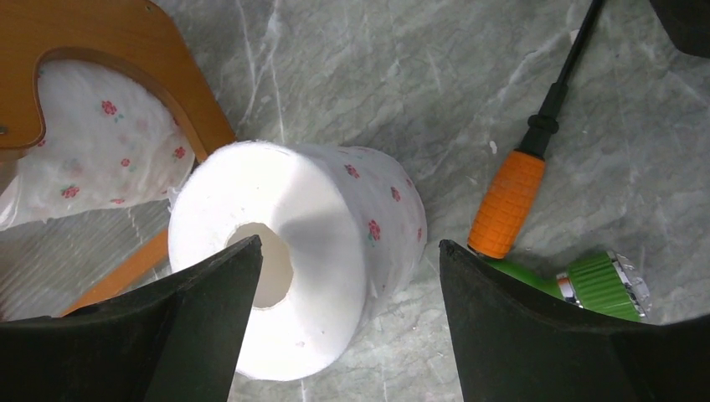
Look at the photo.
### how far away is point (387, 358) from point (632, 367)
A: 9.8 inches
B: 17.2 inches
A

### how far away is point (601, 105) from point (203, 290)
A: 16.8 inches
B: 8.7 inches
B

### how far away is point (663, 209) from point (398, 257)
A: 1.6 inches
B: 0.8 inches
C: 3.0 inches
D: 5.9 inches
D

### How far into the scene is point (203, 290), counting from the camera?
A: 3.8 inches
B: 0.9 inches
C: 7.7 inches
D: 1.8 inches
A

### depth from camera for point (102, 287)
A: 40.6 inches
B: 24.0 inches
C: 14.2 inches
C

### What depth would a depth sensor at the camera report for point (387, 358)?
A: 5.3 inches
B: 10.8 inches
C: 7.5 inches
B

### How far does the camera sit from point (632, 367)?
A: 3.3 inches
B: 1.0 inches
C: 1.8 inches
D: 6.1 inches
C

